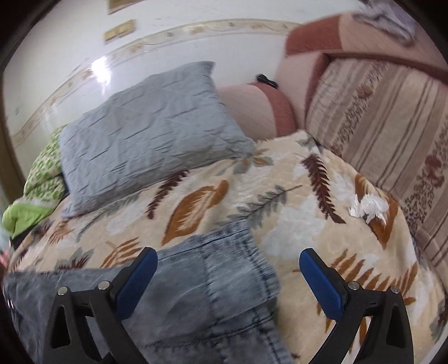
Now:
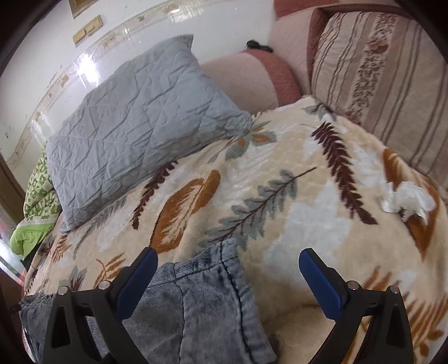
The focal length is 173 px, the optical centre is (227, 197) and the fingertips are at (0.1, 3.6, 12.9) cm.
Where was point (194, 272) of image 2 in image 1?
[219, 238]
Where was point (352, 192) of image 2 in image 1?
[327, 203]
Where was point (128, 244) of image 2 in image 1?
[143, 230]
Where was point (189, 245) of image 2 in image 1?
[206, 229]
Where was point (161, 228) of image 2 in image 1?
[177, 219]
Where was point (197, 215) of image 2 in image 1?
[212, 210]
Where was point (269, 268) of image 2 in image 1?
[265, 247]
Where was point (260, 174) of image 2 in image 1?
[260, 187]
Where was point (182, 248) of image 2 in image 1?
[200, 230]
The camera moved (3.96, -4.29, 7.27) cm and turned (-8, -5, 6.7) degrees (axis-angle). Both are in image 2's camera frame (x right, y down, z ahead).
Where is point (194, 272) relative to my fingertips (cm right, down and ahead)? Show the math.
Match in image 1: (219, 238)
Lens distortion: too large to triangulate
Depth: about 14.9 cm
Right of the camera: about -3.1 cm
Down from the camera: about 7.0 cm
From the fingertips = (right, down, depth) - fingertips = (-3.1, 7.0, 14.9) - (0.1, 3.6, 12.9) = (-3.2, 3.4, 2.0) cm
Between the fingers? no
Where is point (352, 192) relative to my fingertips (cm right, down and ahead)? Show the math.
Match in image 1: (327, 203)
Lens distortion: noticeable, but triangulation still works here
Without the rotation = (327, 203) rotated by (8, 5, -6.7) degrees = (348, 165)
Shift in y = 165 - 192 = -27 px
Pixels from centre = 165 - 197 = -32 px
Depth = (focal length * move down - pixels from centre * move ahead) / shift = (173 * (-4.29) - (-32) * 7.27) / (-27) = (-742.17 - (-232.64)) / (-27) = -509.53 / (-27) = 18.9 cm
Right of the camera: about 16.9 cm
Down from the camera: about -0.7 cm
From the fingertips = (right, down, depth) - fingertips = (16.9, -0.7, 18.9) - (0.1, 3.6, 12.9) = (16.8, -4.3, 6.0) cm
Between the fingers? no
